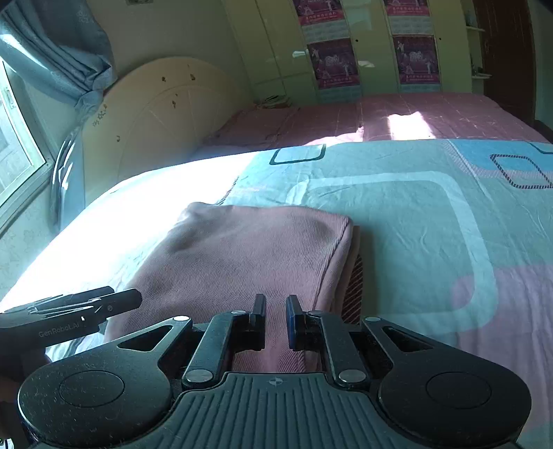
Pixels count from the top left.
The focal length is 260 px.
Operator: How far off is point [107, 425] from point [321, 55] (mm)?
Robot: Around 2441 mm
Operator: quick check: the cream headboard or point [226, 264] closer to cam?
Robot: Point [226, 264]
Operator: what is distance between the bed sheet near [415, 213] and point [411, 283]
(in mm)
Robot: Around 105 mm
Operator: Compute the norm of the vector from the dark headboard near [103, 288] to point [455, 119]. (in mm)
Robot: I can't see the dark headboard here.
Operator: For point [257, 83] and point [135, 318], whose distance to the camera is larger?
Robot: Point [257, 83]
